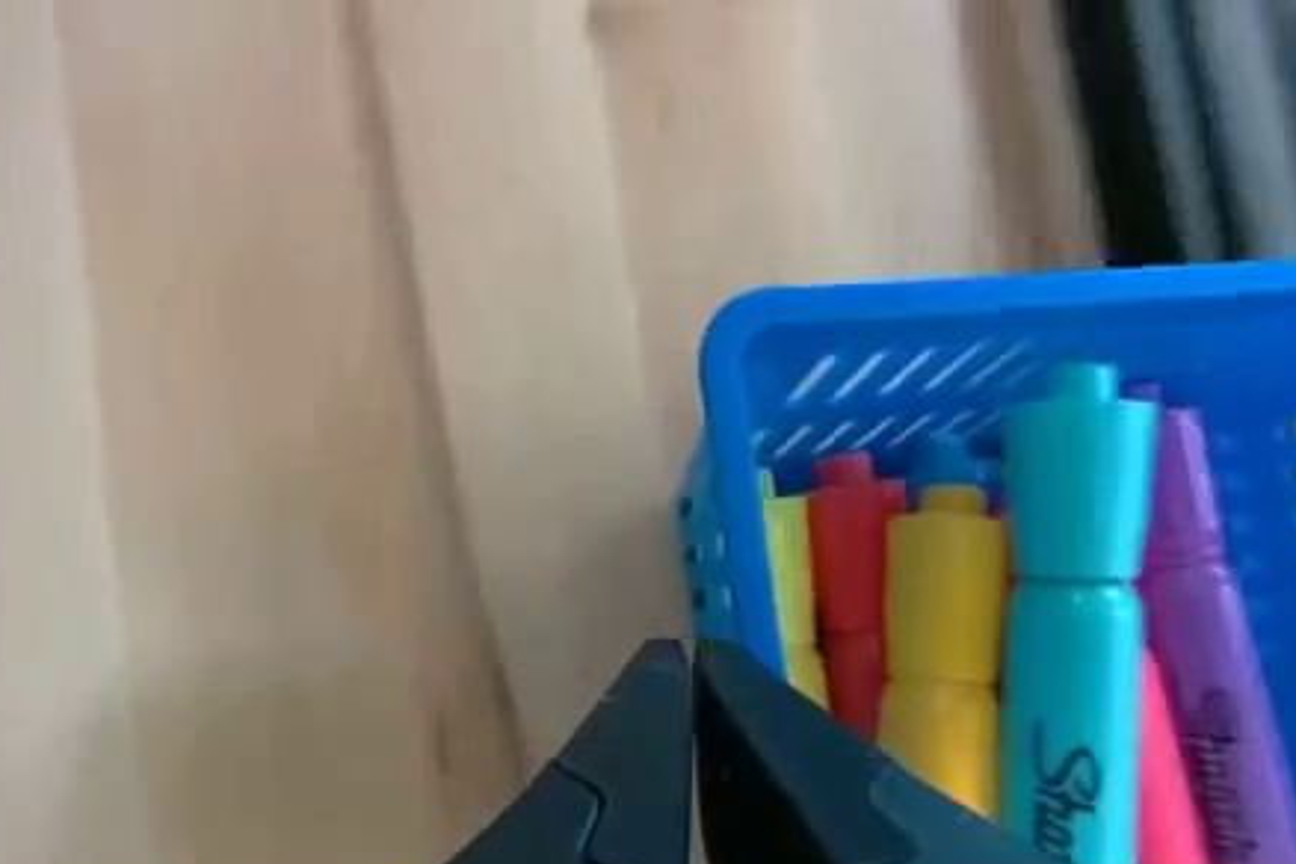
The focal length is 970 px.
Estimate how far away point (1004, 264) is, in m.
0.183
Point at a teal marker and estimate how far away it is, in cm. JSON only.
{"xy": [1078, 433], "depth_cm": 12.7}
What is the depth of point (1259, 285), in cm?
12.0
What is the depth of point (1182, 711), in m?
0.139
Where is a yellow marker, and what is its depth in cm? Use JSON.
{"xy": [948, 548], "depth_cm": 13.0}
